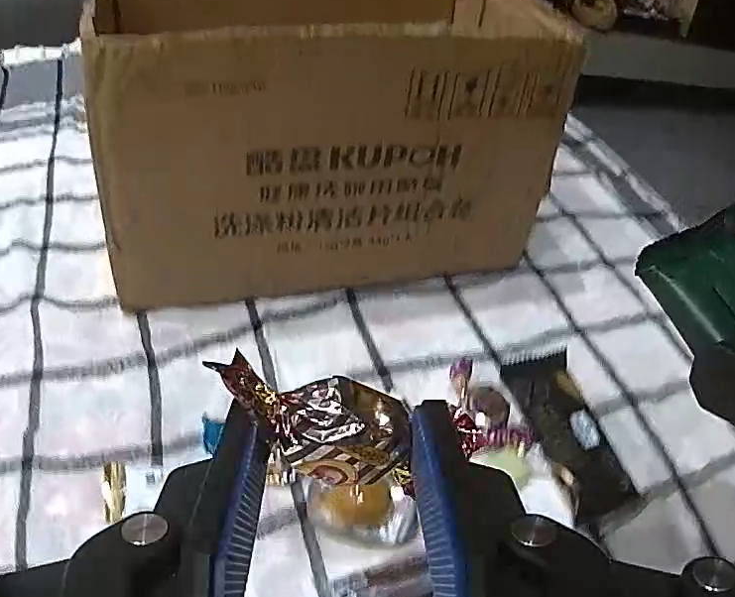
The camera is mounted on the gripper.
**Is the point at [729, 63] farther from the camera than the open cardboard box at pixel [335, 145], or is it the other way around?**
That's the point at [729, 63].

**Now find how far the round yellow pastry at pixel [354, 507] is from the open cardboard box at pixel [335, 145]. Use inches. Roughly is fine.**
I get 6 in.

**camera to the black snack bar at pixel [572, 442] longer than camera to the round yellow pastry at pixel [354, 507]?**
Yep.

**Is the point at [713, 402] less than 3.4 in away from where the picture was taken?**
Nope.

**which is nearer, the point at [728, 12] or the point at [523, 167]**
Should be the point at [523, 167].

